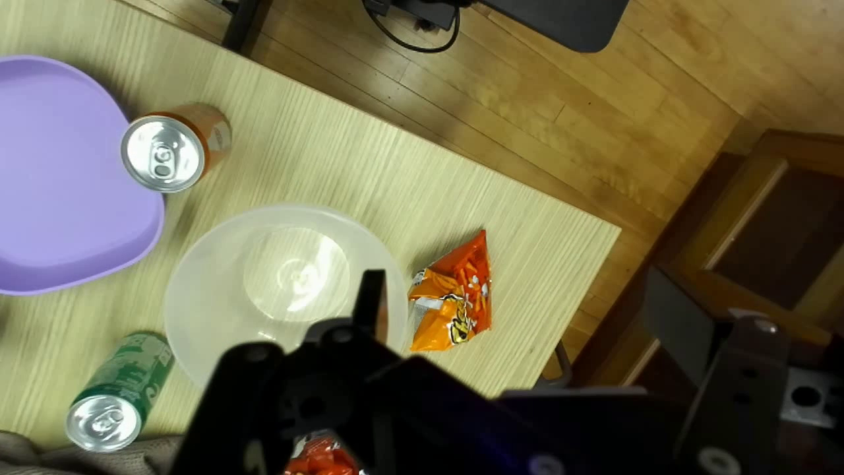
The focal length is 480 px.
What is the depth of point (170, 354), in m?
0.473
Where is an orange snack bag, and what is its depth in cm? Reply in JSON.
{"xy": [450, 291], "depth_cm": 46.8}
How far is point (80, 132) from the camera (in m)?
0.409
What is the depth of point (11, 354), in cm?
45.9
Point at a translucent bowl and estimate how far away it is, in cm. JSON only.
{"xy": [265, 279], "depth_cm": 48.5}
